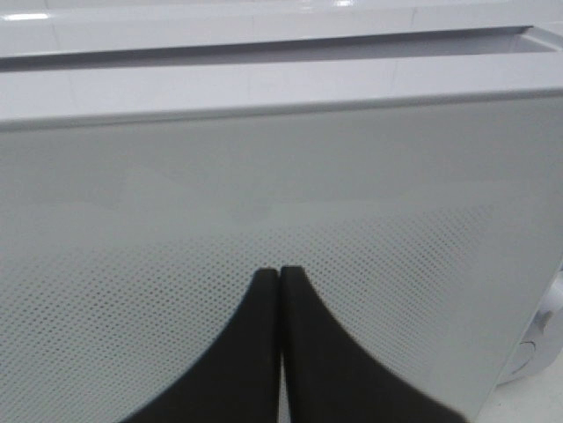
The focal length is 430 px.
Is it the spot at x=312, y=338 or the spot at x=30, y=227 that's farther from the camera? Return JSON.
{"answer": "spot at x=30, y=227"}
When you look at this picture and think about how far things are from the camera, which would you say is nearer, the spot at x=146, y=248 or the spot at x=174, y=401? Return JSON.
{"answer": "spot at x=174, y=401"}
between the spot at x=383, y=373 and the spot at x=216, y=230 which is further from camera
Return JSON.
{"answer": "spot at x=216, y=230"}
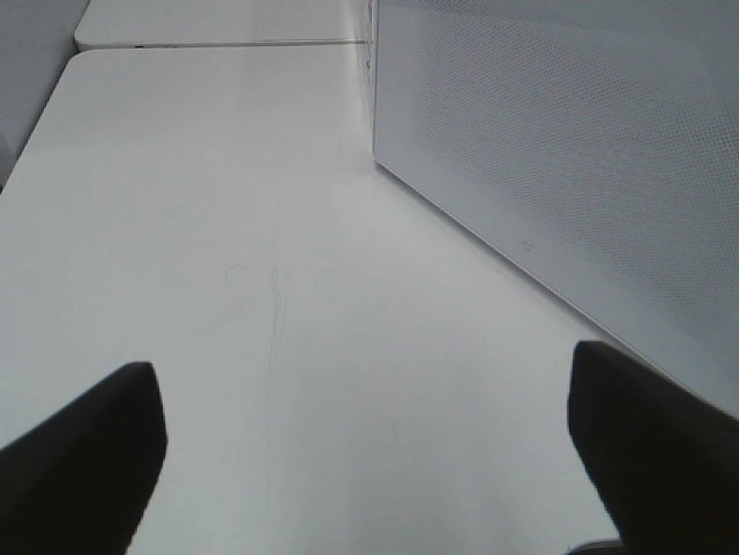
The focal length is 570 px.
Is it the spot at x=464, y=487 or the spot at x=438, y=158 that's farther from the camera? Return JSON.
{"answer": "spot at x=438, y=158"}
